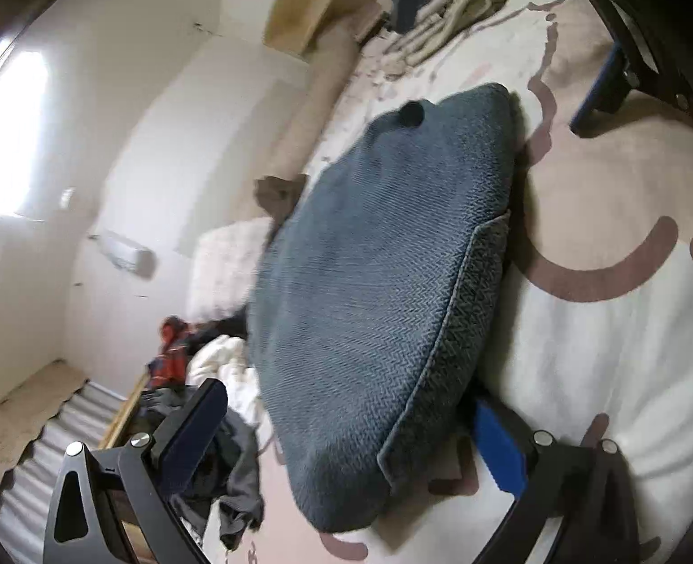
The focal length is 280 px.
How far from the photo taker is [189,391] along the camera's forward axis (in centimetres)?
40.1

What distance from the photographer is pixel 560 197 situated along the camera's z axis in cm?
8.4

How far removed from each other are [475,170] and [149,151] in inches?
60.54

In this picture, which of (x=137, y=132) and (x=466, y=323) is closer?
(x=466, y=323)

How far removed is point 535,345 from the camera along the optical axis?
7.5cm

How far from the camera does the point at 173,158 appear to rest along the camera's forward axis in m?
1.090

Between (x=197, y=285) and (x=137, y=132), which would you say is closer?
(x=197, y=285)

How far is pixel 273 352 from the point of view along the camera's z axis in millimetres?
196

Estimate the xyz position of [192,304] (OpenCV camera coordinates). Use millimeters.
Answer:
(-525, 69, 832)

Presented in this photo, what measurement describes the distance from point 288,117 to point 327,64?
1.197 feet

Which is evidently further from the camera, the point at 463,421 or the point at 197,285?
the point at 197,285

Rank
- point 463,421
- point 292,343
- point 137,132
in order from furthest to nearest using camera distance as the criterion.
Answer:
point 137,132, point 292,343, point 463,421

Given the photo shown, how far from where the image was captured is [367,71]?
83.0 cm

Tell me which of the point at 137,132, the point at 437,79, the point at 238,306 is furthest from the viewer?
the point at 137,132

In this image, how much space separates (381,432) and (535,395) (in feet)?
0.170

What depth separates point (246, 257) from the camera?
816 mm

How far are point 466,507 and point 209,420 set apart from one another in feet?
0.321

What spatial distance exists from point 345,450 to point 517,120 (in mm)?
189

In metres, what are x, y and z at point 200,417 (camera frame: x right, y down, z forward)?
(-0.052, 0.047, 0.079)

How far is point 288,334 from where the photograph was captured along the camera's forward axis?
187 mm

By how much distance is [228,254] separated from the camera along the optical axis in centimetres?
83.9

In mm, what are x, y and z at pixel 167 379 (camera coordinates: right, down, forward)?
(-331, 175, 409)

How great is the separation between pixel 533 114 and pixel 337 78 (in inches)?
51.59
